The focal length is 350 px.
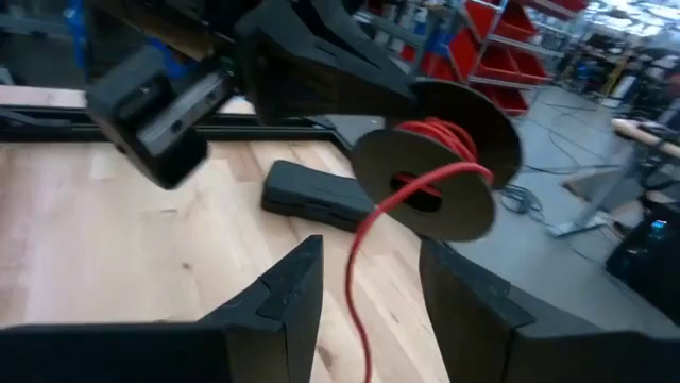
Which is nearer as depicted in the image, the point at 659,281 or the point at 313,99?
the point at 313,99

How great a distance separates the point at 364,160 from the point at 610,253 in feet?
8.328

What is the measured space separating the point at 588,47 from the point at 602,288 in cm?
439.9

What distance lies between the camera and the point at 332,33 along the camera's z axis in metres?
0.162

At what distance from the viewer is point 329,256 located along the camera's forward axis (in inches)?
17.09

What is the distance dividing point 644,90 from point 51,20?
647.8cm

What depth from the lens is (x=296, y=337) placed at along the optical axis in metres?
0.068

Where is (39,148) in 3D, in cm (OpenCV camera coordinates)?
(-40.2, -5.9, 45.3)

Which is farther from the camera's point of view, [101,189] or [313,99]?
[101,189]

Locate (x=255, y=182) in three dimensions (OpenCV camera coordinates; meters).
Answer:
(-0.131, -0.016, 0.521)

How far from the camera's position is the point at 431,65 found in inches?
122.12

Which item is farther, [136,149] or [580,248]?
[580,248]

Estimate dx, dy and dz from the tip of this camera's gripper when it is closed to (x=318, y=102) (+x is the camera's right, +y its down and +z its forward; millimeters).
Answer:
(-22, -64, 63)

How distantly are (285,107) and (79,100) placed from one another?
56.6cm

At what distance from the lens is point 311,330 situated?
85mm

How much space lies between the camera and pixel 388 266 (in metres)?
0.450

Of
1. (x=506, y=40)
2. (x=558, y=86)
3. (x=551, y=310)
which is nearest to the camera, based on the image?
(x=551, y=310)

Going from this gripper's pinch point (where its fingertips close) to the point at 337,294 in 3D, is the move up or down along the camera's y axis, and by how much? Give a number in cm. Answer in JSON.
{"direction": "down", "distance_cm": 9.6}

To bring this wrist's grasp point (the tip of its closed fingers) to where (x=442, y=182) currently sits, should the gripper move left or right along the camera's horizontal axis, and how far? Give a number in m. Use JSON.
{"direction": "right", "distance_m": 0.034}

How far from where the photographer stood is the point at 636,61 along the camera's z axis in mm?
4611

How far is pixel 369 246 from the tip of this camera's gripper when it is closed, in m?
0.368

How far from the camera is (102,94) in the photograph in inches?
4.70

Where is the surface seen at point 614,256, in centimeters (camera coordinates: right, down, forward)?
(161.5, 37.8, 201.6)

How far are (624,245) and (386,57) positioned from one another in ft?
8.116

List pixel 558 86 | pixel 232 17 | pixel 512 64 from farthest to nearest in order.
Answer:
pixel 558 86 → pixel 512 64 → pixel 232 17

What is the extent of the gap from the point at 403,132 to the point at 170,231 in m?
0.343

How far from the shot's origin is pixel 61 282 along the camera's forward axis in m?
0.313
